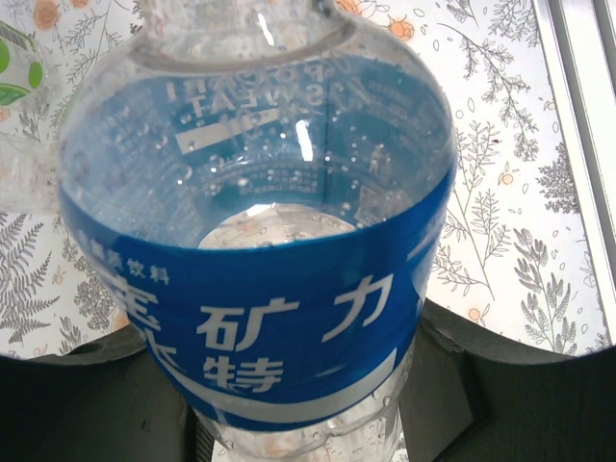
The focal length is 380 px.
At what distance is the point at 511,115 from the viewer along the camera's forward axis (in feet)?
0.948

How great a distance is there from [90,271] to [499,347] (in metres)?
0.363

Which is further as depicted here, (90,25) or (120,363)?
(90,25)

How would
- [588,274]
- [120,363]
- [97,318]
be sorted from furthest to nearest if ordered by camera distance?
[97,318], [588,274], [120,363]

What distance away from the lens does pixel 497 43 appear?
0.292 metres

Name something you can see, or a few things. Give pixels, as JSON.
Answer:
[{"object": "blue-label bottle", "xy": [260, 241]}]

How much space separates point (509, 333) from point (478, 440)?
0.256 meters

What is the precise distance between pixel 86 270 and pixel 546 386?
384mm

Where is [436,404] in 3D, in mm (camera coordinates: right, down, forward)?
(29, 38, 83)

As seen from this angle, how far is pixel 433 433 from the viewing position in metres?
0.085

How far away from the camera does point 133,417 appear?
67mm

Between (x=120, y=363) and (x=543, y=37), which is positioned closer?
(x=120, y=363)

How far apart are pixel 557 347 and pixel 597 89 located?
7.69 inches

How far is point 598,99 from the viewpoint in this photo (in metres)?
0.279

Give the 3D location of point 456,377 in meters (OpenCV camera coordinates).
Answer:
(0.029, 0.027, 0.070)

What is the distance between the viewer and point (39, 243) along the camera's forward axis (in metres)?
0.359

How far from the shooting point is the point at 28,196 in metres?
0.362

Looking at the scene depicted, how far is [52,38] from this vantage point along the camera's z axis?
1.190 ft
